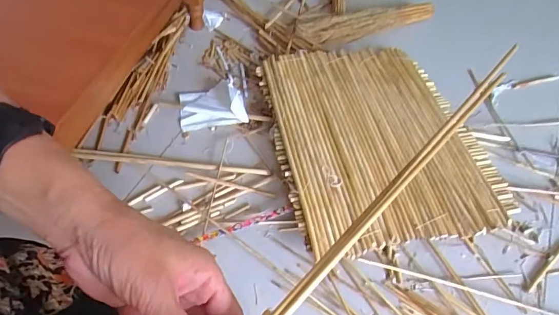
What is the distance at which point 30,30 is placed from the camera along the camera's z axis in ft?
2.267

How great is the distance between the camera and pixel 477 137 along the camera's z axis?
2.993 feet

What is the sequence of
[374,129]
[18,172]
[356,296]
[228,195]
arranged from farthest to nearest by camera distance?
[374,129]
[228,195]
[356,296]
[18,172]

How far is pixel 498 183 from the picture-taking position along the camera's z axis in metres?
0.830

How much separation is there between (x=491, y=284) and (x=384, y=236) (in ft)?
0.710

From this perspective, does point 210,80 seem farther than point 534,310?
Yes

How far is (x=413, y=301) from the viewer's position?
2.348 ft

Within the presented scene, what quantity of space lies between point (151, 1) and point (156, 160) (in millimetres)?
296

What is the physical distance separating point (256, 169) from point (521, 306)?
0.539 m

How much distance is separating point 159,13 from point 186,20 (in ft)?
0.835

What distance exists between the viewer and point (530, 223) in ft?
2.664

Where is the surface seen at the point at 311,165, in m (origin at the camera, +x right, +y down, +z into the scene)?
(0.063, 0.016, 0.796)

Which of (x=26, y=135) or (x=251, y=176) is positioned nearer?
(x=26, y=135)

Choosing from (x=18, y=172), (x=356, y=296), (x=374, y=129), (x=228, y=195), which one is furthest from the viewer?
(x=374, y=129)

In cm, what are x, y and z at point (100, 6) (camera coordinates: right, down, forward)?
(-33.7, -28.3, 76.5)

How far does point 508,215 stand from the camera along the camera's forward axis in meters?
0.790

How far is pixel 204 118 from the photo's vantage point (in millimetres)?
869

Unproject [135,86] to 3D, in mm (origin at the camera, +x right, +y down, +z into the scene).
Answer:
(-315, -156, 891)

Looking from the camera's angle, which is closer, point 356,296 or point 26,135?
point 26,135

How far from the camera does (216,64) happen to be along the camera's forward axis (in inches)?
37.72

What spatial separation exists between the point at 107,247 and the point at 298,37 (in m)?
0.846

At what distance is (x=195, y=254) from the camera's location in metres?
0.279

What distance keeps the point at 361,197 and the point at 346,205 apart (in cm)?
3.5
